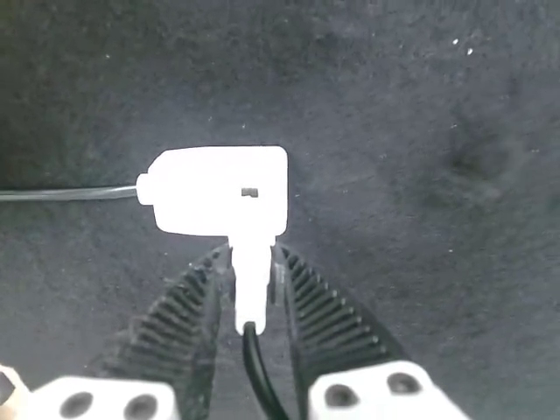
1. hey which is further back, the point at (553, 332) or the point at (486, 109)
the point at (553, 332)
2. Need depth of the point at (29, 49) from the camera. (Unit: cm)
approximately 13.6 centimetres
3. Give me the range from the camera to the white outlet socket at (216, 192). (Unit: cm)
approximately 13.4 centimetres
